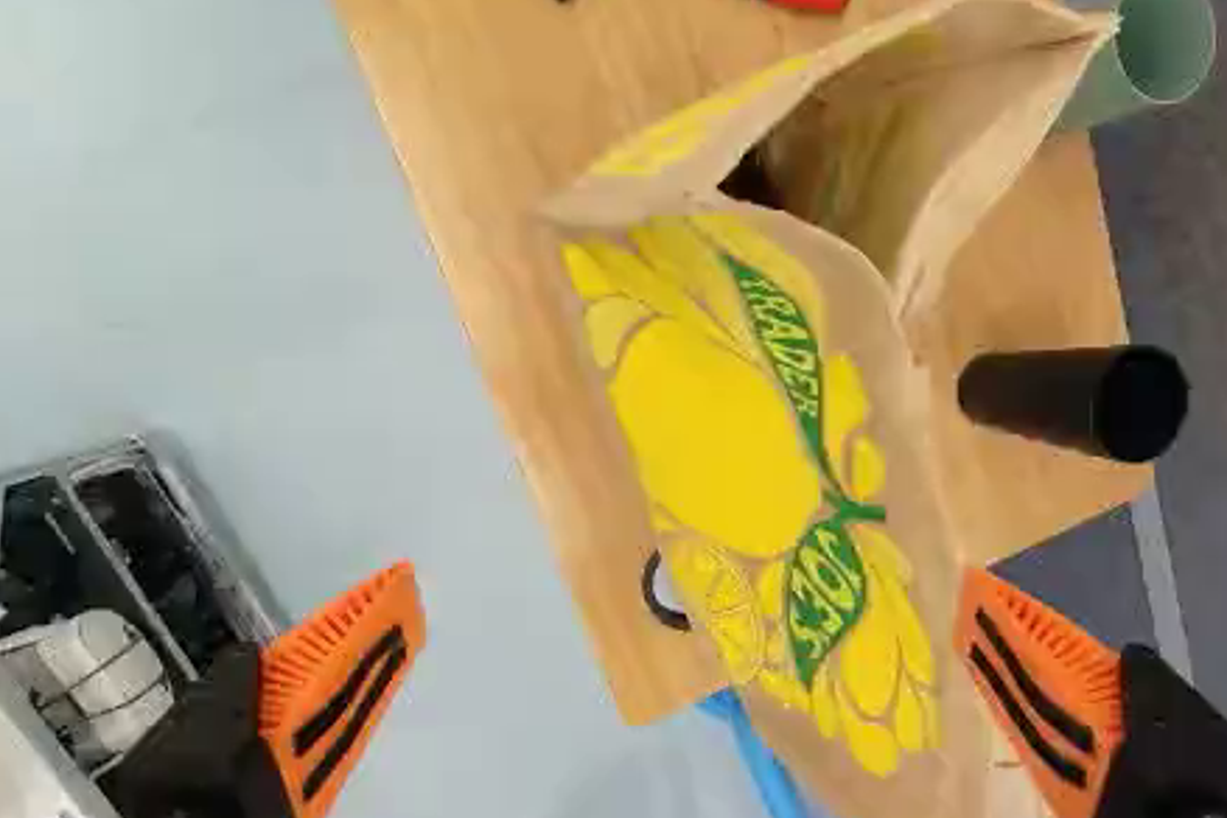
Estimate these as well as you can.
[INFO] gripper opening for the black cylinder at x=1119, y=413 (cm): 7.7
[INFO] the tan jute bag at x=746, y=348 depth estimate (cm): 38.6
[INFO] the black cylinder at x=1119, y=413 distance from lens (cm): 53.7
